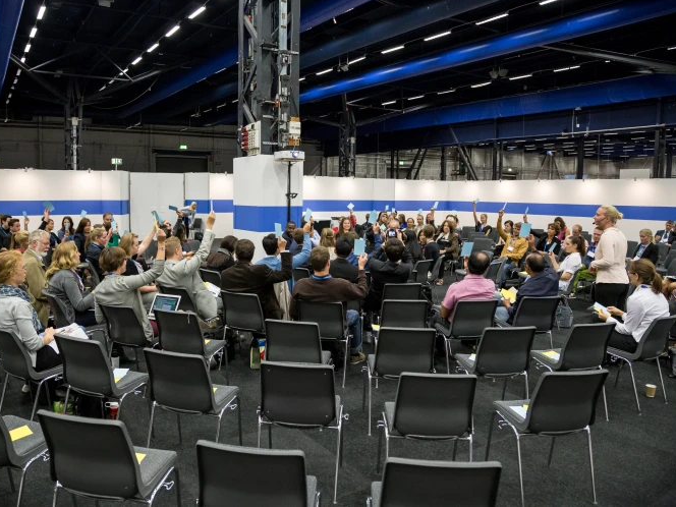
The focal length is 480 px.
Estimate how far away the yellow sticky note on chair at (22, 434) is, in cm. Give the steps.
Edge pixels: (10, 436), (30, 429)
Actual size: about 12.3 cm
Size in the image = sqrt((30 - 10)^2 + (436 - 429)^2) = 21 px
Depth = focal length * actual size / size in the image = 480 * 12.3 / 21 = 281.1 cm
